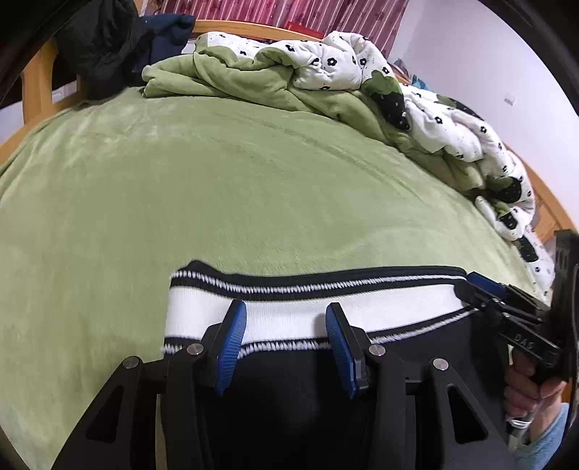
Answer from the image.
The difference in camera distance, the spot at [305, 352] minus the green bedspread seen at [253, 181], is -5.7 inches.
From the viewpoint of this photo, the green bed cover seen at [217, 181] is 9.2 inches away.
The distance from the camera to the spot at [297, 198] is 9.9 inches.
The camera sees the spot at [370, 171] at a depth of 14.5 inches.
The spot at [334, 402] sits 3.6 inches from the camera.
